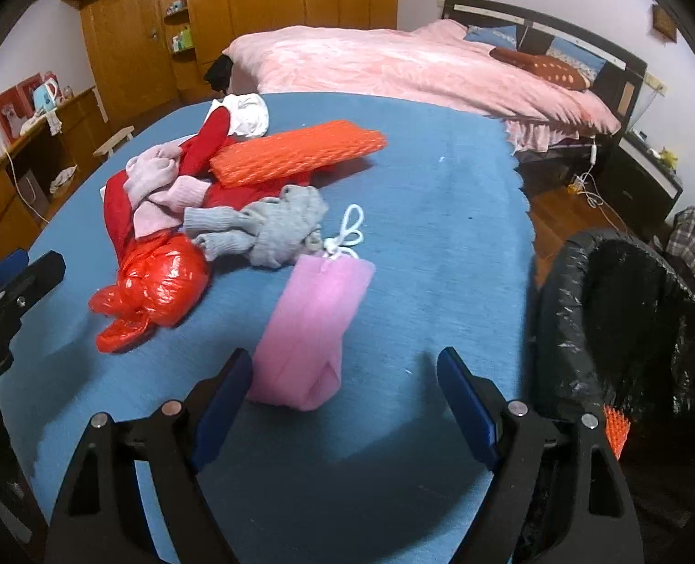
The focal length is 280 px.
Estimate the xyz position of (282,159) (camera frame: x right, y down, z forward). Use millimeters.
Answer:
(-42, -80, 166)

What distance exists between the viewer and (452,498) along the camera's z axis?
0.09 metres

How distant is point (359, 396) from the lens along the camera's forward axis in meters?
0.12

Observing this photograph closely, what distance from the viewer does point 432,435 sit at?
0.348 ft

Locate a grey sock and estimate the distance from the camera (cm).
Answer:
(271, 228), 14.0 cm

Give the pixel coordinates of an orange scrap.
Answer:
(615, 431)

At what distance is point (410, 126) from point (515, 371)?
281 mm

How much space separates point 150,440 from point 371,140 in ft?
0.73

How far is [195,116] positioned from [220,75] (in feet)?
4.47

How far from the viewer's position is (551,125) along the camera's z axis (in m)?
0.72

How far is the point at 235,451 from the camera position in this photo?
102mm

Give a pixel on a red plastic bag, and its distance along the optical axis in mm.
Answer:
(157, 287), 119 mm

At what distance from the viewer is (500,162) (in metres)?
0.25

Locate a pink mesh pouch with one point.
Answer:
(312,324)

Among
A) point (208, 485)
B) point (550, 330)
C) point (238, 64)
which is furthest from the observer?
point (238, 64)

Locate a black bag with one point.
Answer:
[618, 328]

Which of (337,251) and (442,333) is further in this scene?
(337,251)

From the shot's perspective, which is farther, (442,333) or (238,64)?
(238,64)

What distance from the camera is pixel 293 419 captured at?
0.11 metres

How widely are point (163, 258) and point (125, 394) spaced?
82mm

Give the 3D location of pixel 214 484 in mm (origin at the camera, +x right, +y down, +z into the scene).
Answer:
(-60, 91, 91)

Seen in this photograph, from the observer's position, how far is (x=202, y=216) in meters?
0.12
